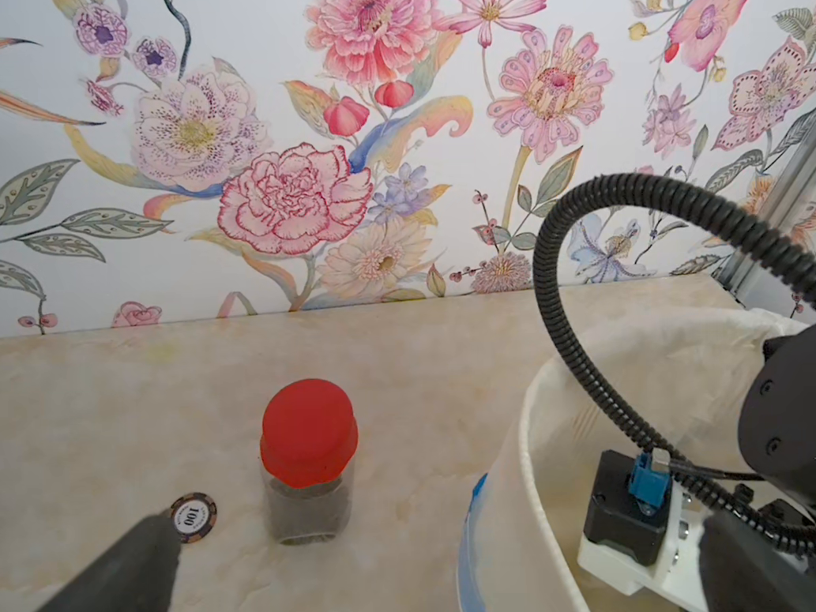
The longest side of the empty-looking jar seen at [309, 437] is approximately 5.1 inches.
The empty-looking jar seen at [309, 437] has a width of 2.4 inches.
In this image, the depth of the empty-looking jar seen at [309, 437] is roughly 14.9 inches.
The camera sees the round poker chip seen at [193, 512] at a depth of 17.7 inches.
